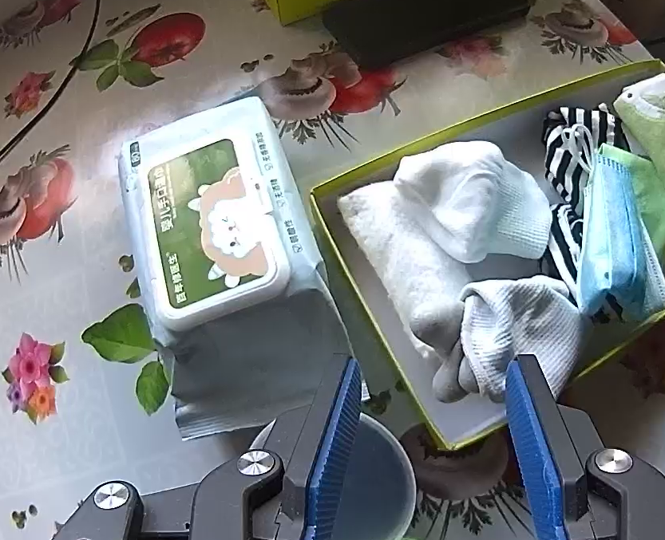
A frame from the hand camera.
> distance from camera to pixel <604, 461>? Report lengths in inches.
2.8
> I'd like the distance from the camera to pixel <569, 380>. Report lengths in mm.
209
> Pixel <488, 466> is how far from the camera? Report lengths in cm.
23.4
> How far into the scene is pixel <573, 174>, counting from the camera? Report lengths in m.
0.257
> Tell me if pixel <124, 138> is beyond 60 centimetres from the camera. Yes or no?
No.
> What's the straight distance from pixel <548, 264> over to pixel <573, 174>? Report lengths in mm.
64
